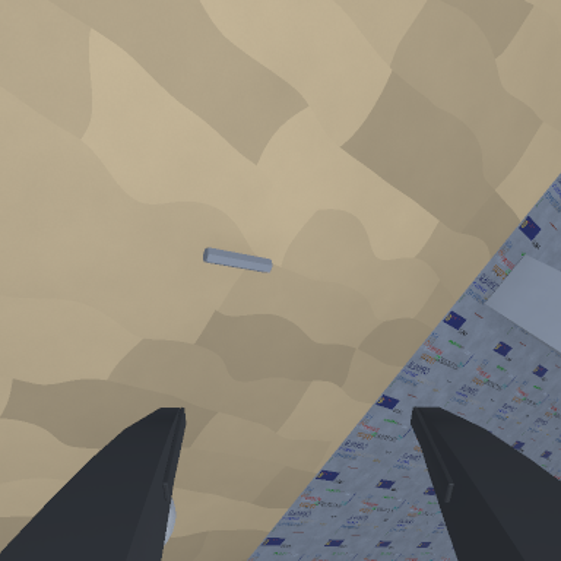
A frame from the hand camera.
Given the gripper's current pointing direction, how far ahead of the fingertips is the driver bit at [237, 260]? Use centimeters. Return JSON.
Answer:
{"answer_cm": 8.9}
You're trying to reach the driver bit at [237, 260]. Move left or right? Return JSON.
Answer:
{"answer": "left"}
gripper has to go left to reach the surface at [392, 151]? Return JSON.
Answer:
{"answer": false}
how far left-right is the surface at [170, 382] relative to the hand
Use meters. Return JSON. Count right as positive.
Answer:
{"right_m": -0.058}
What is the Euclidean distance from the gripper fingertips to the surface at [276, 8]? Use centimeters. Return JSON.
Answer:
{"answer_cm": 14.6}
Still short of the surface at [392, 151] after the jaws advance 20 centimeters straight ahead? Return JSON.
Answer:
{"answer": false}
